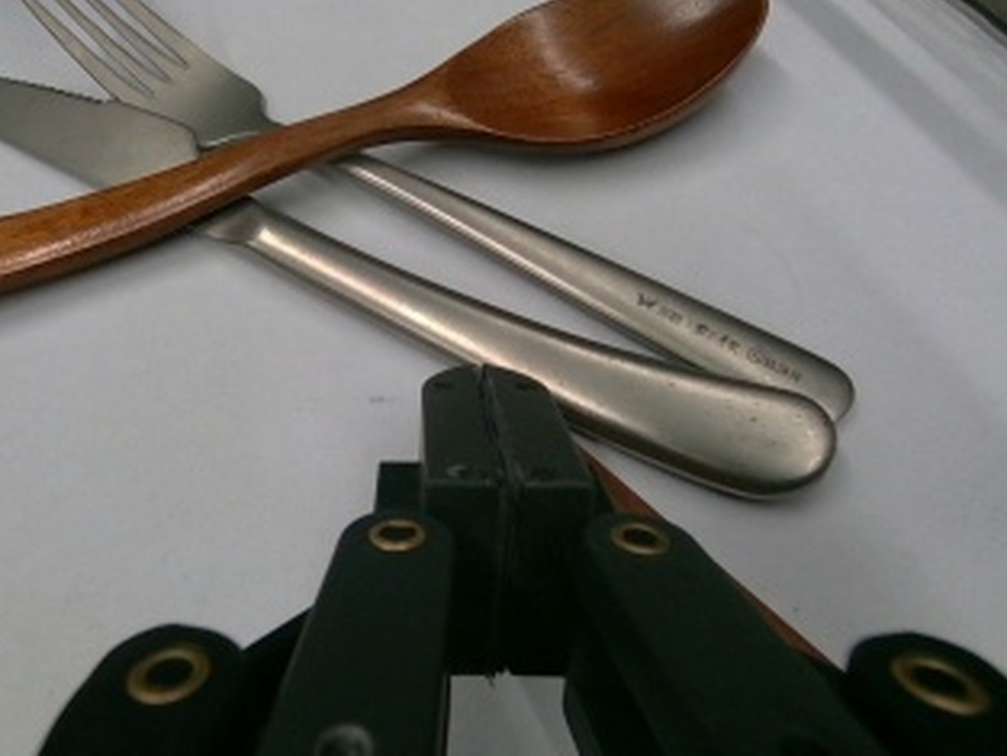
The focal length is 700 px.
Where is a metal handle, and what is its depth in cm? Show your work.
Position in the image: (686, 329)
Edge pixels: (362, 182), (852, 402)
Apparent size = sqrt((852 - 362)^2 + (402 - 182)^2) = 537 px
Actual size ≈ 9.7 cm
Depth = focal length * actual size / apparent size = 700 * 9.7 / 537 = 12.6 cm
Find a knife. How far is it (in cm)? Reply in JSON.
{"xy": [738, 435], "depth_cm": 10.9}
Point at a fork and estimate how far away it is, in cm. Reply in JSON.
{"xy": [165, 75], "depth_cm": 16.5}
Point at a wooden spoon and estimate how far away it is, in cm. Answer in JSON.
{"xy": [596, 69], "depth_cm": 13.5}
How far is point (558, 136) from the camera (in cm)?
13.5
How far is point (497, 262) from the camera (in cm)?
13.4
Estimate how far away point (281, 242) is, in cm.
13.5
